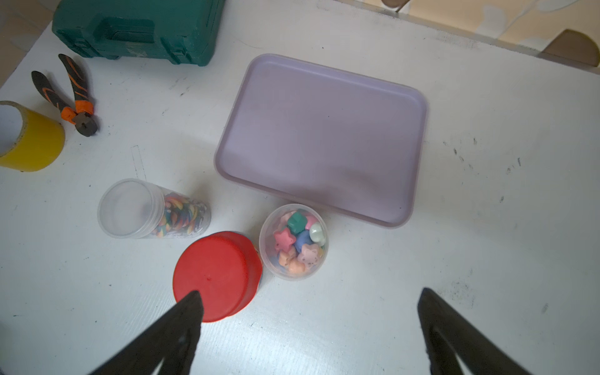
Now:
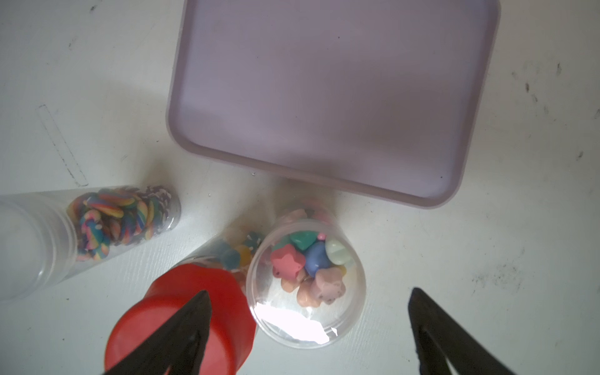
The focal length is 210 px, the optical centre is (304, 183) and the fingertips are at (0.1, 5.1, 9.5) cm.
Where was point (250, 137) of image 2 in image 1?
[266, 172]
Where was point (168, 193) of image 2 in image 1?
[205, 206]
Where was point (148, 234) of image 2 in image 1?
[189, 229]
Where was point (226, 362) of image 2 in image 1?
[243, 277]
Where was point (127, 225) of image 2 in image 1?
[182, 217]
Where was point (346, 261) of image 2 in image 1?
[321, 240]
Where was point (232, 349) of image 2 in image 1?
[247, 270]
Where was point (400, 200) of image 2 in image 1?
[369, 221]
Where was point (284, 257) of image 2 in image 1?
[282, 233]
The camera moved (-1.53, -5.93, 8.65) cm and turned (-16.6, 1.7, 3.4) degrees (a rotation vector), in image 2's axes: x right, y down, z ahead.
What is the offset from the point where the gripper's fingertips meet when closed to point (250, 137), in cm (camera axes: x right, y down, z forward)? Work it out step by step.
Match in image 1: (266, 172)
Lens distortion: small, but non-square pixels can throw off triangulation
Depth by eye ≈ 22.2 cm
Right of the camera ≈ -5.8 cm
Down from the camera ≈ -4.5 cm
Offset = (right, down, depth) − fingertips = (-5.8, -4.5, 22.2) − (0.1, 5.1, 9.5) = (-5.9, -9.6, 12.7) cm
Between the fingers? no
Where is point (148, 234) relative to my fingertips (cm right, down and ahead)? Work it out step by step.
Match in image 1: (189, 229)
Lens distortion: small
Corrected for the turn = (189, 229) rotated by (16.6, -1.7, -3.4) degrees = (185, 175)
Shift in y = 175 − 234 = -59 px
Pixels from centre = 175 − 183 = -8 px
Depth = (focal length × move down − pixels from centre × move ahead) ÷ shift = (210 × (-5.93) − (-8) × 8.65) ÷ (-59) = (-1245.3 − (-69.2)) ÷ (-59) = -1176.1 ÷ (-59) = 19.9 cm
Right of the camera ≈ -14.9 cm
Down from the camera ≈ 4.5 cm
Offset = (right, down, depth) − fingertips = (-14.9, 4.5, 19.9) − (0.1, 5.1, 9.5) = (-15.0, -0.6, 10.4) cm
Between the fingers? no
